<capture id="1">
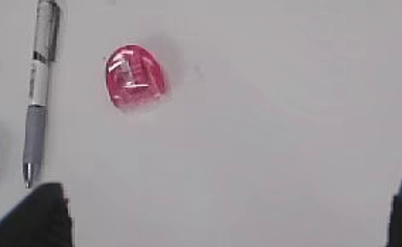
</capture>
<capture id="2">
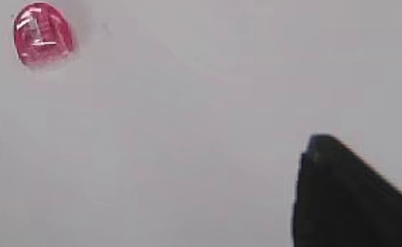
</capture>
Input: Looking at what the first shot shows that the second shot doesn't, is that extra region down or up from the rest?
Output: up
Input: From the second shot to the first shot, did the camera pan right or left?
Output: left
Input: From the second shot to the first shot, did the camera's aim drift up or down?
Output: up
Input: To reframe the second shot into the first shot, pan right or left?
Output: left
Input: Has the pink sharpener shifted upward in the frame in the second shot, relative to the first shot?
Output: yes
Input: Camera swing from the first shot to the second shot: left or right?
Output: right
